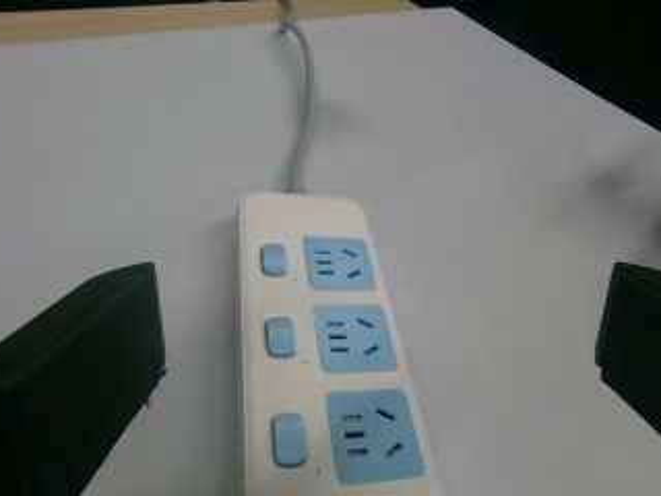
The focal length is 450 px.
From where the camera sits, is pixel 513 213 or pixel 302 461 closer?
pixel 302 461

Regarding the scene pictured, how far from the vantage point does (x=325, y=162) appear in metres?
0.325

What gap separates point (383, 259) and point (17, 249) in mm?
194

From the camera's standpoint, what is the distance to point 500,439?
214mm

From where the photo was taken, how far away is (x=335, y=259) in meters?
0.227

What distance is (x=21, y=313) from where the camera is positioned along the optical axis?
201mm

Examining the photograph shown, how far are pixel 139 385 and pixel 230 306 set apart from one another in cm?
15.0

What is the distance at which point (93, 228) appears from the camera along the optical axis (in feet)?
0.786

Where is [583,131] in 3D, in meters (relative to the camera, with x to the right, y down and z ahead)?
(0.267, -0.123, 0.466)

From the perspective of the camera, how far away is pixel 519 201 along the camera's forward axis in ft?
1.150

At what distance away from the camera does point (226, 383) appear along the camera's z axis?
7.96 inches

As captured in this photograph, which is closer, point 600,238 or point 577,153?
point 600,238

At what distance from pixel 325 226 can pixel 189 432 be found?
0.389ft

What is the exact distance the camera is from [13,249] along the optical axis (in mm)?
221

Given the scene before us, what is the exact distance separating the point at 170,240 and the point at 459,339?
6.62 inches

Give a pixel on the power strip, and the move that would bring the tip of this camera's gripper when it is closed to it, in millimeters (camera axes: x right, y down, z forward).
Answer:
[335, 352], offset (-10, 37, 78)

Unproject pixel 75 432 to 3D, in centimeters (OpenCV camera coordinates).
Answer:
(-3.6, 2.6, 6.4)

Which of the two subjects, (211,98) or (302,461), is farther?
(211,98)
